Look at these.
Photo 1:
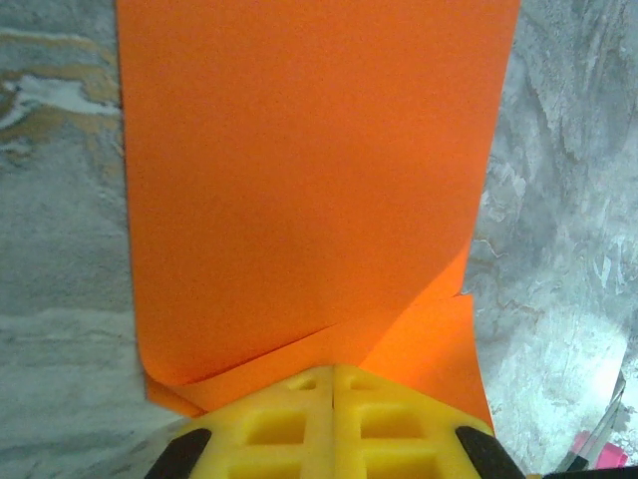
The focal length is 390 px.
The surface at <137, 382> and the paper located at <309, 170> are 1.9 inches apart.
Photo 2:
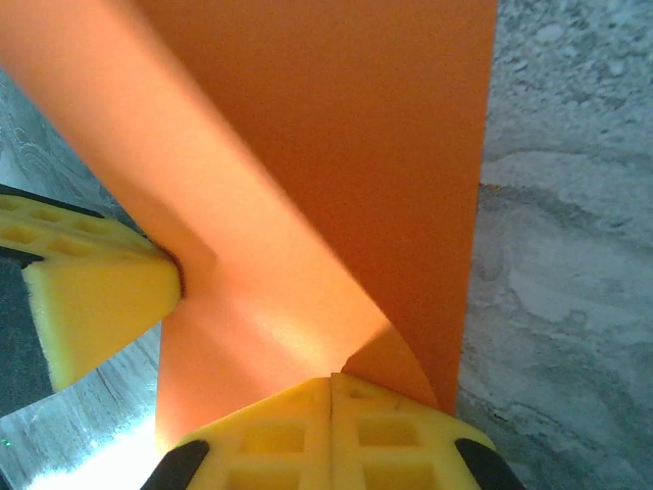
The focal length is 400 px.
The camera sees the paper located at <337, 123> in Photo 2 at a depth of 3.1 inches.
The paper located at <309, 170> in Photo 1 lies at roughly 3.0 inches from the camera.
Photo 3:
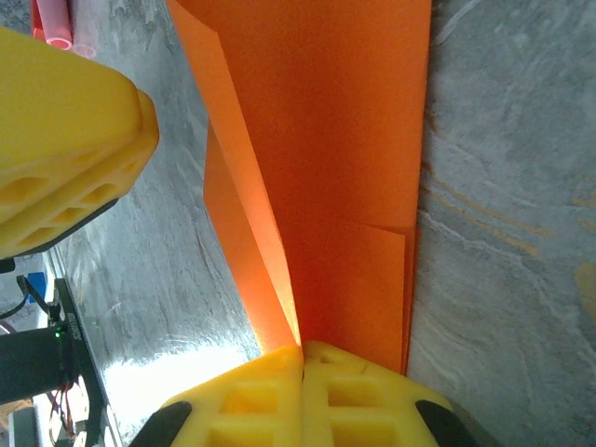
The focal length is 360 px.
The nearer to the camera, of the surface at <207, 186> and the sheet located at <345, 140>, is the sheet located at <345, 140>.
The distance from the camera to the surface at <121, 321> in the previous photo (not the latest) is 4.3 inches.
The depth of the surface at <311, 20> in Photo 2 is 3.0 inches.
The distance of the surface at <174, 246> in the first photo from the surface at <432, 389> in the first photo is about 3.7 inches.
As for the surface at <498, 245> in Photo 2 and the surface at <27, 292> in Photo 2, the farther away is the surface at <27, 292> in Photo 2.
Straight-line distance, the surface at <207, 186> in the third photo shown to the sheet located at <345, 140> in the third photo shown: 3.1 inches.
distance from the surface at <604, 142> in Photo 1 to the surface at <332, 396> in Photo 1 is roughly 8.6 inches
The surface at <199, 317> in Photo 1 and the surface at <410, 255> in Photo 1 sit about 2.3 inches from each other.
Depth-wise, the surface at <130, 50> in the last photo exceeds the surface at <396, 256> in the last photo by 5.7 inches.
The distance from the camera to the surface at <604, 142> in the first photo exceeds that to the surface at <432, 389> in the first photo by 3.5 inches.
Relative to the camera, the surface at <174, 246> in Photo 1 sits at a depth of 2.4 inches.
